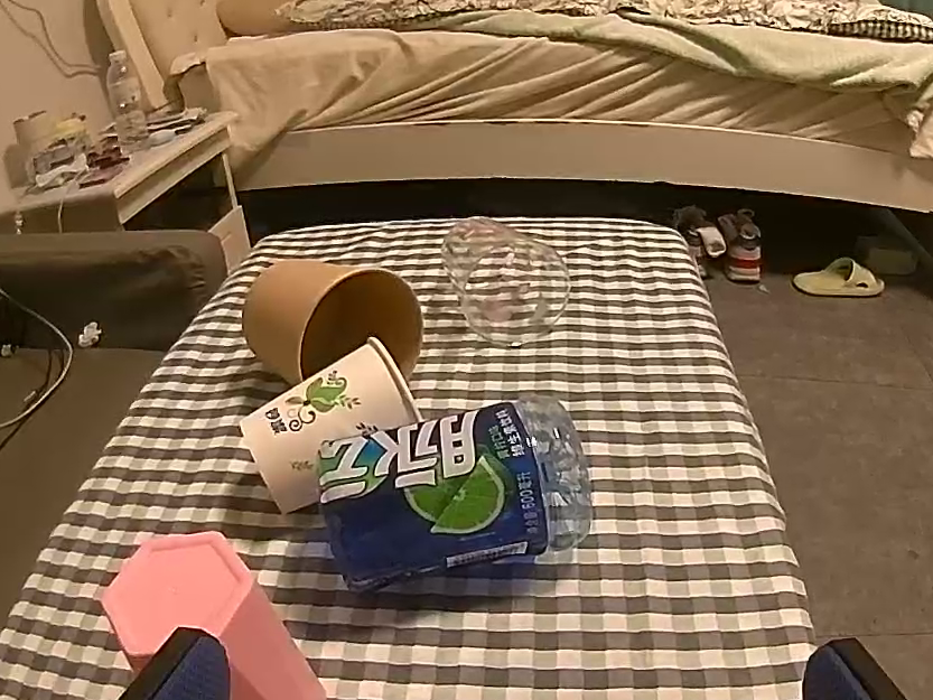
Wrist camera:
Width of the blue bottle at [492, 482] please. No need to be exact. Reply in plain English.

That'd be about 62 millimeters.

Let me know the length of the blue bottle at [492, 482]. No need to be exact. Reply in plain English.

I'd say 110 millimeters.

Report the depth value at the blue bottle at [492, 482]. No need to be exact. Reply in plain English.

It's 275 millimeters away.

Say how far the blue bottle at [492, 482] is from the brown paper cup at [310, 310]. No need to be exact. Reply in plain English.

I'd say 148 millimeters.

